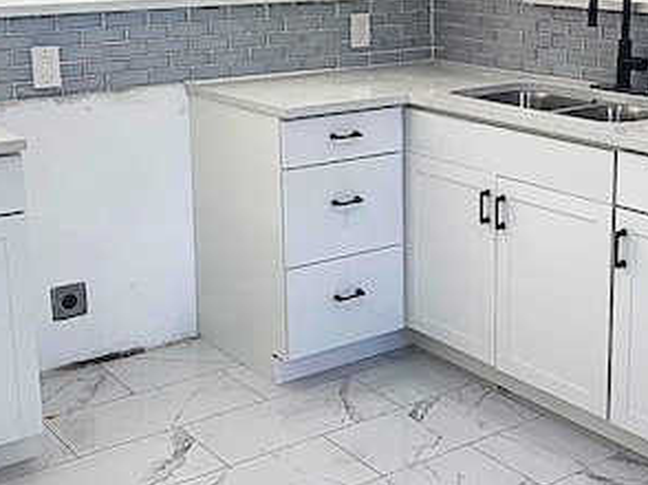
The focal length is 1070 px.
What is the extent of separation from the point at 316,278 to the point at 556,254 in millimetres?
754

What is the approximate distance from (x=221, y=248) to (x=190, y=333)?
1.29ft

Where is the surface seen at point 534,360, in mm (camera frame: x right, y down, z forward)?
(578, 322, 2934)

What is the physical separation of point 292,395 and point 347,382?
19cm

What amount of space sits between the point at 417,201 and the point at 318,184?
1.10ft

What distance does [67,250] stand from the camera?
3.40 m

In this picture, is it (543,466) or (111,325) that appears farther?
(111,325)

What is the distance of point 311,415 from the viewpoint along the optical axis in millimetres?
3079

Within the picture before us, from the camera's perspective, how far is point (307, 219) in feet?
10.3

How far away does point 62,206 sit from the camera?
336 cm

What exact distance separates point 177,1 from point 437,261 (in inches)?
45.7

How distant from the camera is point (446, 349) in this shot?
336 centimetres

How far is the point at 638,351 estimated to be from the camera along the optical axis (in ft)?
8.53

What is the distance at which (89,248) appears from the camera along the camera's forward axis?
3.44 metres

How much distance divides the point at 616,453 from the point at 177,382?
4.37 ft

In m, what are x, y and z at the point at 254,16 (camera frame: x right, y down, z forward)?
(-0.23, -0.75, 3.54)

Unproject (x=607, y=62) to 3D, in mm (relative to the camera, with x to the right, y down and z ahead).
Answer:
(883, -559, 3257)

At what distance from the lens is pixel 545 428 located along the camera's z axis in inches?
116

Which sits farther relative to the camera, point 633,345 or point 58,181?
point 58,181

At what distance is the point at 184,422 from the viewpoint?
3.08 metres

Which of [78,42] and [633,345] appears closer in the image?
[633,345]
